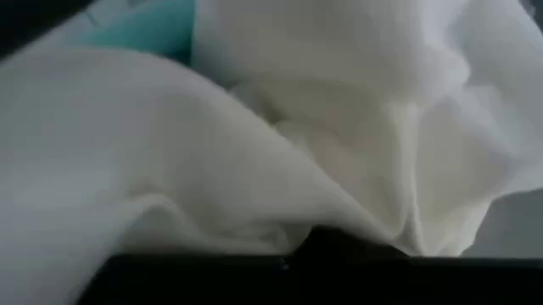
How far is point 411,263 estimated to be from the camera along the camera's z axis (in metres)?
0.036

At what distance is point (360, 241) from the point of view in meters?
0.065

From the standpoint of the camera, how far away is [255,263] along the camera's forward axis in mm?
36

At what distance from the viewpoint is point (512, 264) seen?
0.118 feet

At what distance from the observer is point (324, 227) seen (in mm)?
74

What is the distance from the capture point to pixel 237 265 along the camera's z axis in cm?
3.5

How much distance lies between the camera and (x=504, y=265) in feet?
0.118

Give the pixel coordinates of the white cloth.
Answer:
[297,127]
